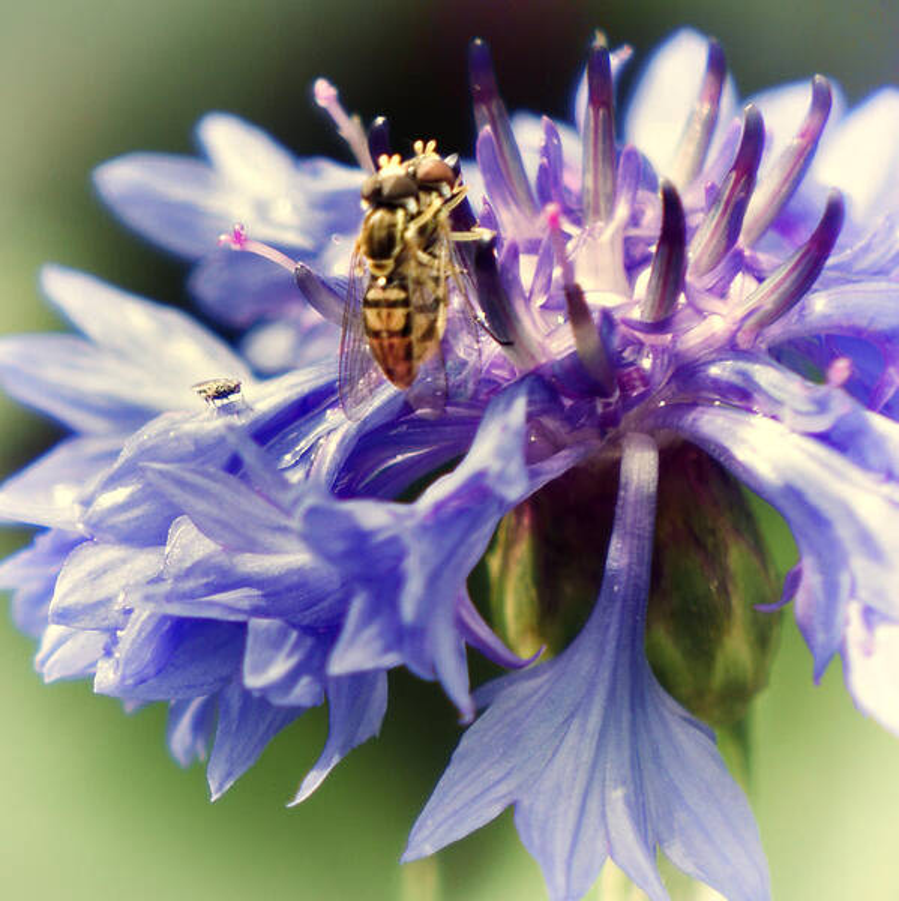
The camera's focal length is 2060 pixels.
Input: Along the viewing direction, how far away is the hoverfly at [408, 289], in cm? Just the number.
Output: 6.6
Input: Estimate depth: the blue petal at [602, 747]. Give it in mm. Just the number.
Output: 62
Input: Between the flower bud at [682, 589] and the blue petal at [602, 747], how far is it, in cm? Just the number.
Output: 0.8
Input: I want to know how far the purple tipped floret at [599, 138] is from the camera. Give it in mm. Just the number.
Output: 74
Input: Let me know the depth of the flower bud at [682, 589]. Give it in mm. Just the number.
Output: 69
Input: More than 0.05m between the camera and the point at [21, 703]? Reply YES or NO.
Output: YES
